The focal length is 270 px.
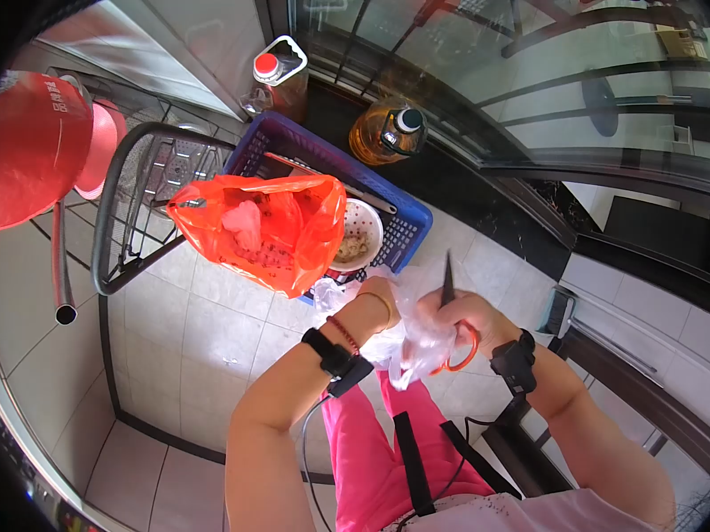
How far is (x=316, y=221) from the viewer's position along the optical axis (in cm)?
50.6

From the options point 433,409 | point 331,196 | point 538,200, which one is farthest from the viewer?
point 538,200

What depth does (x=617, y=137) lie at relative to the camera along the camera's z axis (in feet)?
2.927

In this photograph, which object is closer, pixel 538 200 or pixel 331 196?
pixel 331 196

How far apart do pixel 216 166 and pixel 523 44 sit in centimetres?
120.2

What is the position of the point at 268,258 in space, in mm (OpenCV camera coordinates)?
(-213, -18, 652)

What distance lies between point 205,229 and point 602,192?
1.722m

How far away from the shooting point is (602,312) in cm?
90.2

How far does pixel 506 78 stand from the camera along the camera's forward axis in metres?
0.739

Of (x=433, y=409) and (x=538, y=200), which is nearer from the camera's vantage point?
(x=433, y=409)

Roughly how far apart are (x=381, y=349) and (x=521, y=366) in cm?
20.1

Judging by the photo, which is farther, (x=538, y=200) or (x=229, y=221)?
(x=538, y=200)

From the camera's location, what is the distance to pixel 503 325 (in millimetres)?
292

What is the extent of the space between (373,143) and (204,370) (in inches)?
40.42

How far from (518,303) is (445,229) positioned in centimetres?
57.0

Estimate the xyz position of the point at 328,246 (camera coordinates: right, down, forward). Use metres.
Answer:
(-0.048, -0.035, 0.493)

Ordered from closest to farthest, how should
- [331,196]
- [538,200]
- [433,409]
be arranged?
1. [331,196]
2. [433,409]
3. [538,200]

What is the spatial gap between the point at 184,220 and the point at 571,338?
1.784 meters

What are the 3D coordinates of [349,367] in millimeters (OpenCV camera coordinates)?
(-8, 130, 335)

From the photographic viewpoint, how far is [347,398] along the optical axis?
1.853 feet

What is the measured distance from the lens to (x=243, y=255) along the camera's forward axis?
0.620 metres

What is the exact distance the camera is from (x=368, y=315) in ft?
1.127

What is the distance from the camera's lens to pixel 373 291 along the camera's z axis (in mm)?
371
